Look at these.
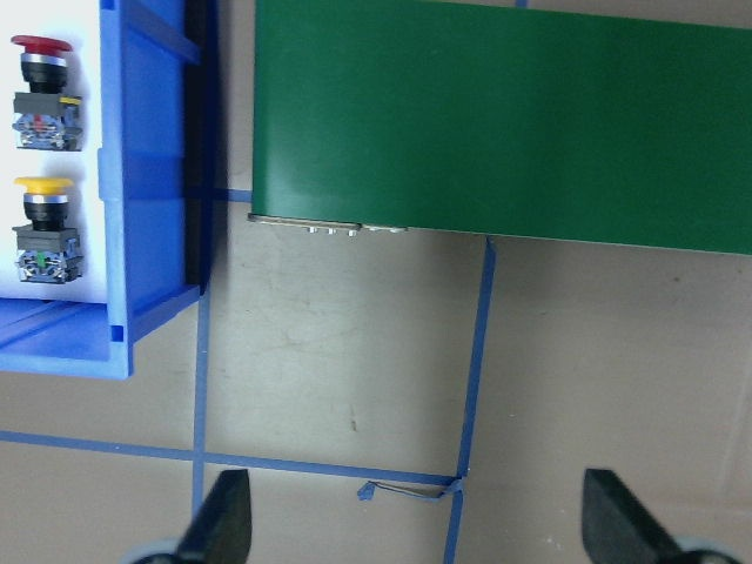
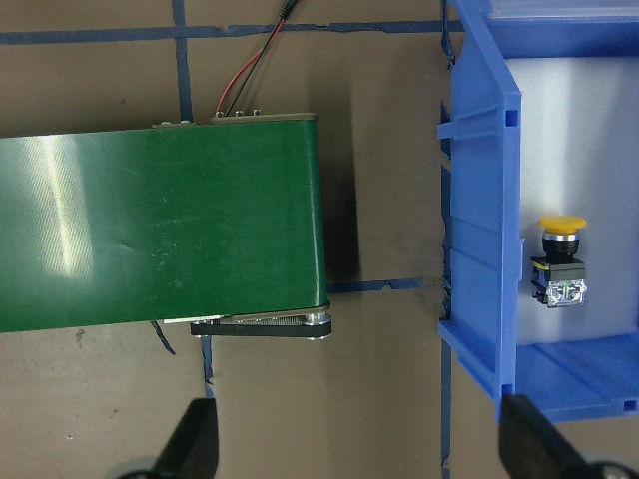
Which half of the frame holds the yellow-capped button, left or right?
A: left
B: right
B

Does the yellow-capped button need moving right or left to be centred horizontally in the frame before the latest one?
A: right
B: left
A

